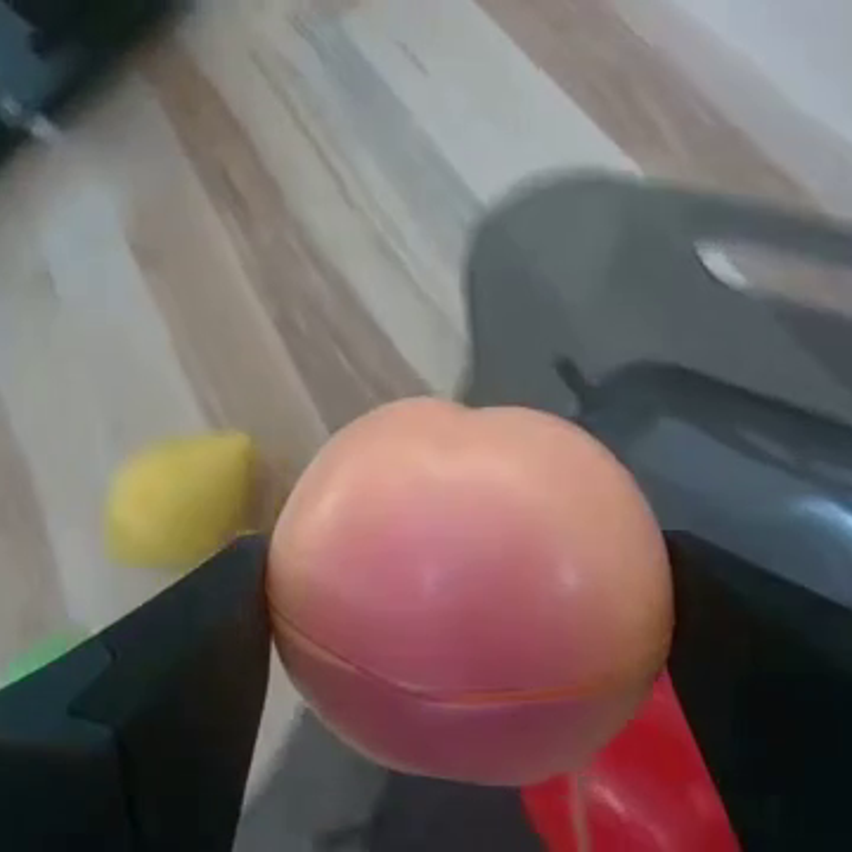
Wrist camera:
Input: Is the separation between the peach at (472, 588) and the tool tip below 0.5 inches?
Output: no
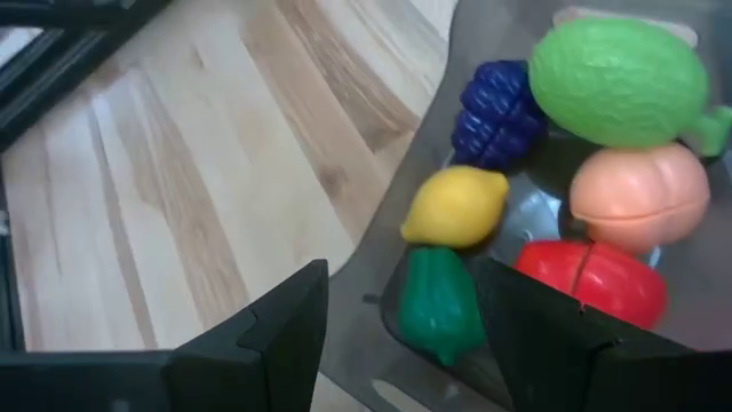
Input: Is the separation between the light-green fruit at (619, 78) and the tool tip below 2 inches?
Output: no
